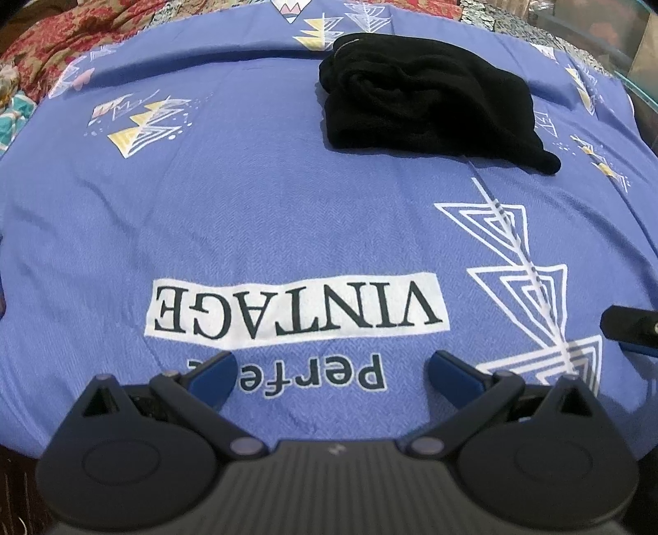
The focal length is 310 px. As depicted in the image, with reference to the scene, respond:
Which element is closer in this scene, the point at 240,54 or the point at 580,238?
the point at 580,238

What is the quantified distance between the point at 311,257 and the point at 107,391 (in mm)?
120

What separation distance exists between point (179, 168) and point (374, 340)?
0.19m

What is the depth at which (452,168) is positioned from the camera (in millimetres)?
224

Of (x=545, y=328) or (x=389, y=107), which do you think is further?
(x=389, y=107)

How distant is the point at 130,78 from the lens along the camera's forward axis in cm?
34.7

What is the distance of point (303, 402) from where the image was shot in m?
0.12

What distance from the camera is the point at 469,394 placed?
0.10 m

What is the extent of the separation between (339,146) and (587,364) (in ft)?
0.77

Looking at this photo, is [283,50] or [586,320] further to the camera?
[283,50]

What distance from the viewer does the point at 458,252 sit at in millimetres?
174

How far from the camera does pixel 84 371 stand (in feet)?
0.36

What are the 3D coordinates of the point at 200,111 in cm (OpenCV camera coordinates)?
(-14.0, -17.6, 25.6)

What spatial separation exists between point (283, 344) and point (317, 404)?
3.2cm

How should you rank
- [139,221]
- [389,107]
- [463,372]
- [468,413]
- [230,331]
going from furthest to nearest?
[389,107]
[139,221]
[230,331]
[463,372]
[468,413]

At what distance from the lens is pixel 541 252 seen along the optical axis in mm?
178

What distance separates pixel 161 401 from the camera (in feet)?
0.25

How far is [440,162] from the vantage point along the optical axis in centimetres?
22.8

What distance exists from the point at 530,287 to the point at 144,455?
19.9 centimetres

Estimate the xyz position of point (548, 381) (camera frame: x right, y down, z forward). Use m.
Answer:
(0.111, 0.051, 0.127)

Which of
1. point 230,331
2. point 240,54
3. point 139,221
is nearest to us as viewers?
point 230,331

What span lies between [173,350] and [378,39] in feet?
1.02

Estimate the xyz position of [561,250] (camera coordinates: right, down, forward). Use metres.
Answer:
(0.164, -0.024, 0.180)
